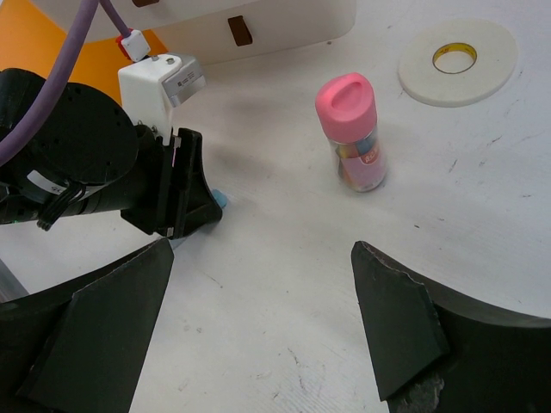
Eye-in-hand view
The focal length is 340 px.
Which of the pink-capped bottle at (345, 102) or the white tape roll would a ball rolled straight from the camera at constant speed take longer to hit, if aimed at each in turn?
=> the white tape roll
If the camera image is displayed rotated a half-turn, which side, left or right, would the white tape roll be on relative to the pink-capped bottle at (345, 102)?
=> left
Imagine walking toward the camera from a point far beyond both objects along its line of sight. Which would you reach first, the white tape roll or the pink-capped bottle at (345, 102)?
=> the white tape roll
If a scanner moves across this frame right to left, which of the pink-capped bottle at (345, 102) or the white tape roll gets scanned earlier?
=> the white tape roll
